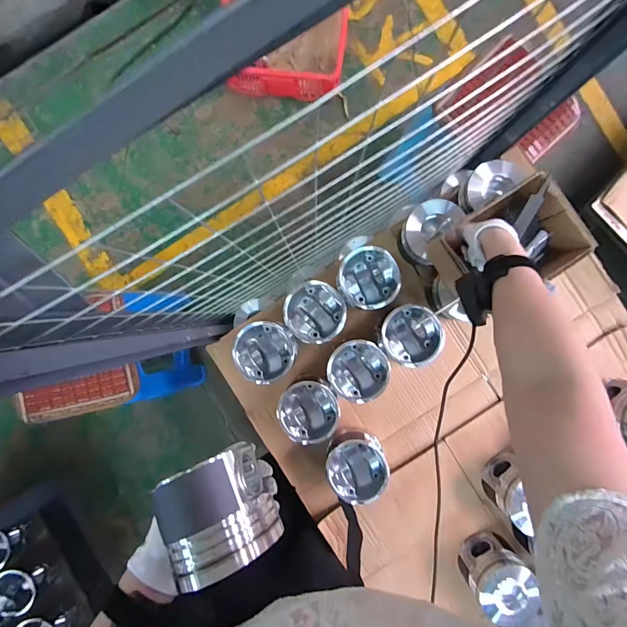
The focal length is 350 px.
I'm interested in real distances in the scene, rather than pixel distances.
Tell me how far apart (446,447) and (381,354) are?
0.272 metres

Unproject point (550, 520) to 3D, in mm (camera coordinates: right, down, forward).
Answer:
(158, 138, 235)

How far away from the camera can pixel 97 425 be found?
133.5cm

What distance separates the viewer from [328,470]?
64.2 cm

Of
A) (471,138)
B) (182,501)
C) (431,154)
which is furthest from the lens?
(431,154)

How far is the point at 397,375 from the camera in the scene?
0.747 metres

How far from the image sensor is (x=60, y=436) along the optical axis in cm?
141.2

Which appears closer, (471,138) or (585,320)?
(585,320)

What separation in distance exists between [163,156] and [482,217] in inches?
47.55

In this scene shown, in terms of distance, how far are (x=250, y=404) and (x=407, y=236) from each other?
1.550ft

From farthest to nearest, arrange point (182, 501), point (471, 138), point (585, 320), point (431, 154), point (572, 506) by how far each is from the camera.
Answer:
point (431, 154) → point (471, 138) → point (585, 320) → point (182, 501) → point (572, 506)

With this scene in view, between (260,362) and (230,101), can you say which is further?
(230,101)

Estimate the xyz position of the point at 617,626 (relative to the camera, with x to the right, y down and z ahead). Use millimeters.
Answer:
(156, 161, 180)

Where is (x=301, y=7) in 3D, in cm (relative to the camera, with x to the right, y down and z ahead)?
(-0.6, -15.2, 17.5)

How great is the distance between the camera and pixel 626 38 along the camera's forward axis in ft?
1.286

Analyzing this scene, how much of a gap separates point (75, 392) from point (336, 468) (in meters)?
0.678

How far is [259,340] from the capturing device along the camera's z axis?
0.704 metres

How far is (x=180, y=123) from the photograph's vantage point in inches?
51.97

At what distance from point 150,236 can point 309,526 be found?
3.877ft

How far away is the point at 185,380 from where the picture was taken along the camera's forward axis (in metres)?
1.242

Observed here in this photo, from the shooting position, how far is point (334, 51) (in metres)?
1.274

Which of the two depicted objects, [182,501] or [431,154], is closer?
[182,501]

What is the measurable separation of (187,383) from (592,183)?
1.717m
